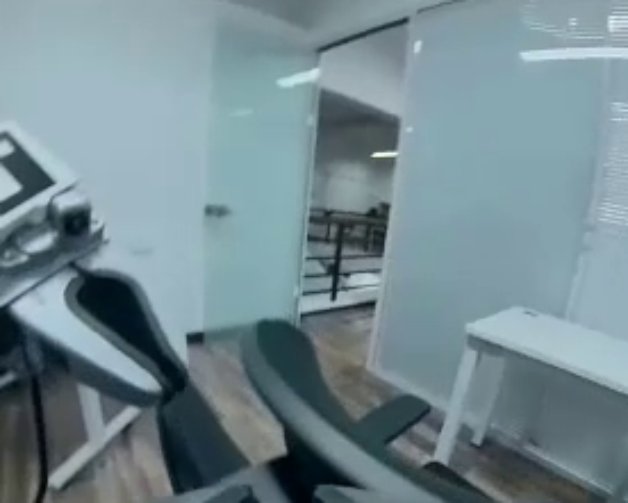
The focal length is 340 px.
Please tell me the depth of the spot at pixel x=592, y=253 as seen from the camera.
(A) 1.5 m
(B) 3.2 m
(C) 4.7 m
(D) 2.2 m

(A) 1.5 m

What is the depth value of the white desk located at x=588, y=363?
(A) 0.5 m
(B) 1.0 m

(B) 1.0 m

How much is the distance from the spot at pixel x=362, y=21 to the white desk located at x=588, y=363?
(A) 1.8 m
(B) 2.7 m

(B) 2.7 m

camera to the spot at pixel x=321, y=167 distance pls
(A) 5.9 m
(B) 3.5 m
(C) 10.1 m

(B) 3.5 m

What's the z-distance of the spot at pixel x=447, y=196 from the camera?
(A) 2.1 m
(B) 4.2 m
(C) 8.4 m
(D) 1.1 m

(A) 2.1 m

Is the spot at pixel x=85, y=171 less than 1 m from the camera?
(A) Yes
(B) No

(B) No

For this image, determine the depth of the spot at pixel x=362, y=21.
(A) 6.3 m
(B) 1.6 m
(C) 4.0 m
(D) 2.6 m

(D) 2.6 m

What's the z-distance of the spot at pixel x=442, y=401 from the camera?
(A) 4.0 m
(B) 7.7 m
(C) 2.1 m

(C) 2.1 m

